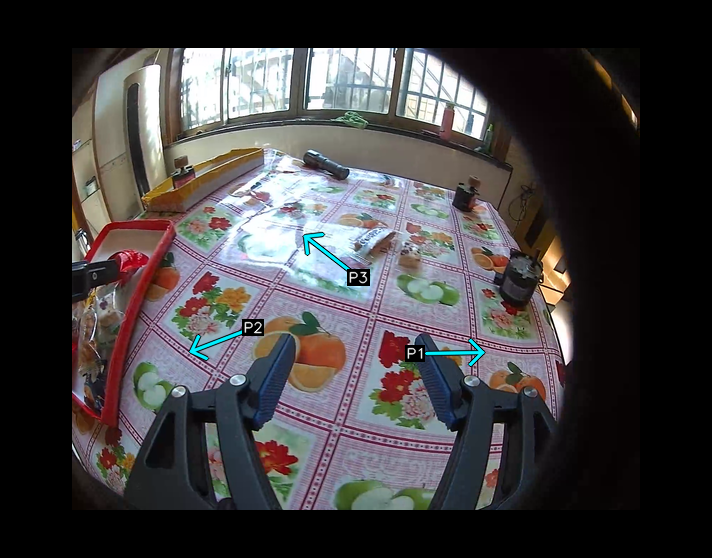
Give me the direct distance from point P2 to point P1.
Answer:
31.4 centimeters
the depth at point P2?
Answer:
17.3 centimeters
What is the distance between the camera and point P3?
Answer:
32.3 centimeters
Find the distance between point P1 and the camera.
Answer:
20.6 centimeters
